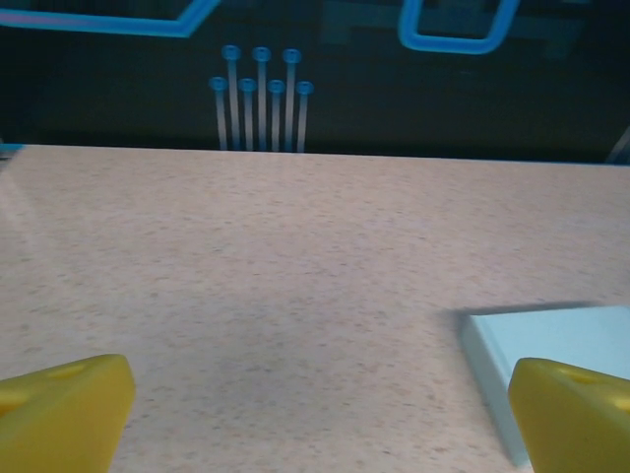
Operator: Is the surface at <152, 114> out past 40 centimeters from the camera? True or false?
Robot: True.
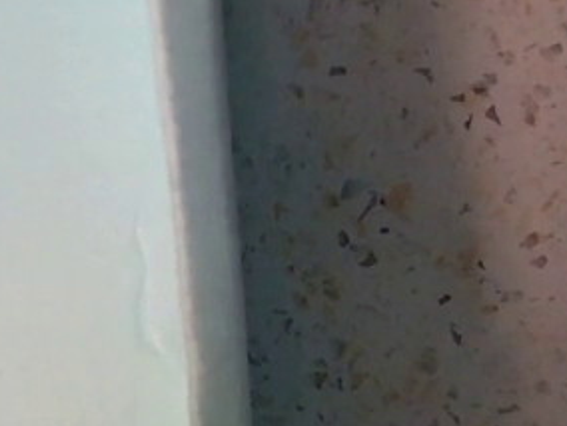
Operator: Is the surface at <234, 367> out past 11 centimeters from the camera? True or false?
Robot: False.
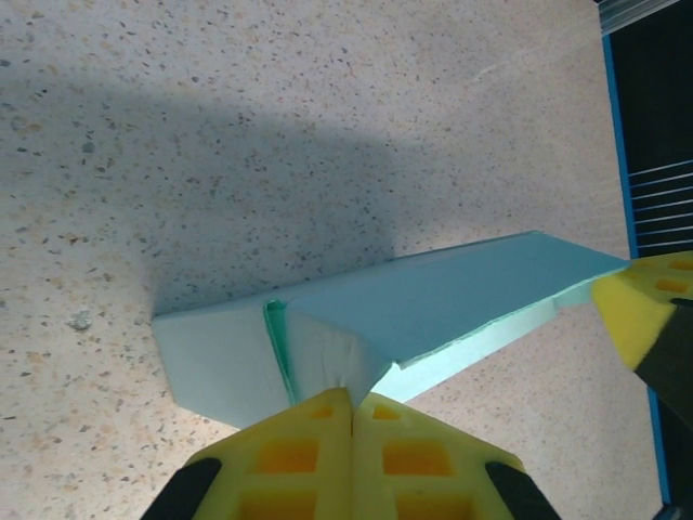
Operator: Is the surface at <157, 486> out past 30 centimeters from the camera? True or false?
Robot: False.
